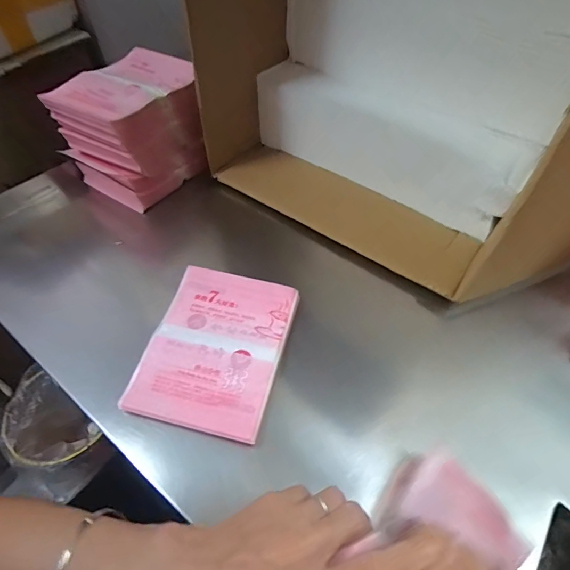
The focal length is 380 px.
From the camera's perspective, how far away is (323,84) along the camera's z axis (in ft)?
1.791

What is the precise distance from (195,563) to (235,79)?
51.2 centimetres

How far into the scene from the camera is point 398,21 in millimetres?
524

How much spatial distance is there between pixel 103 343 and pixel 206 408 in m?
0.726

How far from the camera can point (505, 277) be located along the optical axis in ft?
1.282

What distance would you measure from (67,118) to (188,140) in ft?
0.474

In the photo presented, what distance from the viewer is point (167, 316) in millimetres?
393

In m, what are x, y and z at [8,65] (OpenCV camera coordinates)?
(-0.406, -0.322, 0.564)

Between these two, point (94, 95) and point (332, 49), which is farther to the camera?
point (332, 49)

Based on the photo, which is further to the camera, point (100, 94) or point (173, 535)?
point (100, 94)

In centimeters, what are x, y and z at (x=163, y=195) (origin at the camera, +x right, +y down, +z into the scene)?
(-16.5, -12.1, 52.2)

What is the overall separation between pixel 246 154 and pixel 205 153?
0.062m

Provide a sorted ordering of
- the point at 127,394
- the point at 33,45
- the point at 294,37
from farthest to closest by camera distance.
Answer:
the point at 33,45, the point at 294,37, the point at 127,394

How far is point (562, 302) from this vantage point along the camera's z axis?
17.67 inches

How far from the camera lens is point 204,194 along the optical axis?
546 millimetres

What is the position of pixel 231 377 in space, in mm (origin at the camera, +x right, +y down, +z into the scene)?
(-49, 86, 354)

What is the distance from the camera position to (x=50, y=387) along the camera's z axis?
83.2 cm

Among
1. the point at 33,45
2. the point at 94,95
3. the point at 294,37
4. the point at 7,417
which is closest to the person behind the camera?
the point at 94,95

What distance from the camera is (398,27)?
0.528 meters

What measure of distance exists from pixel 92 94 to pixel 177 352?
31.5cm

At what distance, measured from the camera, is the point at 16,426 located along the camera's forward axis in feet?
2.525

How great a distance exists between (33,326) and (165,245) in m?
0.501

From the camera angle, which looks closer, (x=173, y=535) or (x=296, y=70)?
(x=173, y=535)
